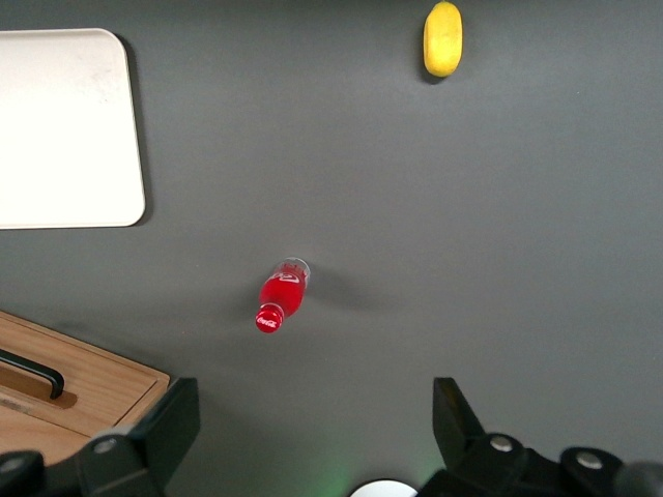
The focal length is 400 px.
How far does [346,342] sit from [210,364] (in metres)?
0.226

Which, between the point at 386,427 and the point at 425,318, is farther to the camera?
the point at 386,427

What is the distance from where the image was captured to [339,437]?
0.678 m

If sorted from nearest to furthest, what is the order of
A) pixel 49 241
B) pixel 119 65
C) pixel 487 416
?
pixel 119 65 → pixel 49 241 → pixel 487 416

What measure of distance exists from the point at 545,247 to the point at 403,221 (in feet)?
0.728

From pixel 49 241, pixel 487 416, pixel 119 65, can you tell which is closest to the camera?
pixel 119 65

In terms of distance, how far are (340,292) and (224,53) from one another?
384 mm

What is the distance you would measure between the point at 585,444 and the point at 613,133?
0.515 meters

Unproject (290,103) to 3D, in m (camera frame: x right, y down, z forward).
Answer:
(-0.065, -0.207, 0.565)

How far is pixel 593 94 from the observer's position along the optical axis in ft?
1.833

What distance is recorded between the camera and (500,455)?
0.297 ft

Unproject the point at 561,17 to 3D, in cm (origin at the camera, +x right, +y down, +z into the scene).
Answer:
(30.8, -31.7, 53.9)

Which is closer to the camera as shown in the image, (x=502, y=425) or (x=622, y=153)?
(x=622, y=153)

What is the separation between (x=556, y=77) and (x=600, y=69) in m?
0.060

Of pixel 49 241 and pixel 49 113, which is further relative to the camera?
pixel 49 241

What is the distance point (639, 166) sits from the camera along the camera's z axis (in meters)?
0.579

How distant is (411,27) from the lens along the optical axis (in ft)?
1.781

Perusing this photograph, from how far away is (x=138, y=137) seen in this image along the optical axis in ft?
1.893

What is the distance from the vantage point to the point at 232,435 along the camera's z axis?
68.0cm

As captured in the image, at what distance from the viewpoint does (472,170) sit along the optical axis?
1.910 feet

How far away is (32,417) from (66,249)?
0.250 m

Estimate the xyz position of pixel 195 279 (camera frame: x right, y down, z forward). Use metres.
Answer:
(-0.220, 0.047, 0.622)

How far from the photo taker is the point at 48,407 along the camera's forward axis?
0.502m
